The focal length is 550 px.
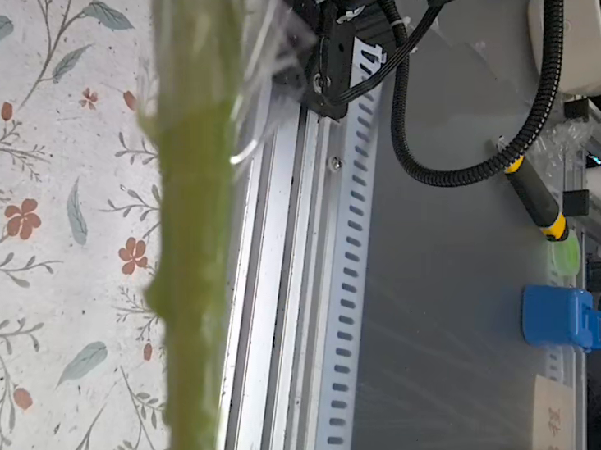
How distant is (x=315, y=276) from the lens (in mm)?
388

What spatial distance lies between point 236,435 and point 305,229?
134 millimetres

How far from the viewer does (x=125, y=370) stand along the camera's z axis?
0.274 metres

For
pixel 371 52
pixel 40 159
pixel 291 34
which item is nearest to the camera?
pixel 40 159

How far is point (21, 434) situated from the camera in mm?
233

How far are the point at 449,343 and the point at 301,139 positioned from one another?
234 mm

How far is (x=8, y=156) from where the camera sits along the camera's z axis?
0.235 meters

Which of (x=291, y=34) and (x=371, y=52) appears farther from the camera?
(x=371, y=52)

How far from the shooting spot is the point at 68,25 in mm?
261

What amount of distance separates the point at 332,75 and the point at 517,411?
1.320 feet

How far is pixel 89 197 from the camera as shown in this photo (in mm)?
265

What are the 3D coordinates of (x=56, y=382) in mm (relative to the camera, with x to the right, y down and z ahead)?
(-117, 70, 246)

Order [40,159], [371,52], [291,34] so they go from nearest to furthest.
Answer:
[40,159]
[291,34]
[371,52]

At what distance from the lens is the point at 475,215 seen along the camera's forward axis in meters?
0.567

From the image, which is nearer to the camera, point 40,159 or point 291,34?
point 40,159

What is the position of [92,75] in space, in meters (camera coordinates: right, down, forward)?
(-0.109, -0.073, 0.269)

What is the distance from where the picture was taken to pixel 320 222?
0.396 meters

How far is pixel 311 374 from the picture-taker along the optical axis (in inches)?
14.91

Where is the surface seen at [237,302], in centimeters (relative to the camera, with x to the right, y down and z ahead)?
(-4.1, 4.4, 33.5)

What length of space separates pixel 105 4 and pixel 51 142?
0.079m

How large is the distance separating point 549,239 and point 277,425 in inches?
17.95

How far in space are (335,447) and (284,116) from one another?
21.6cm
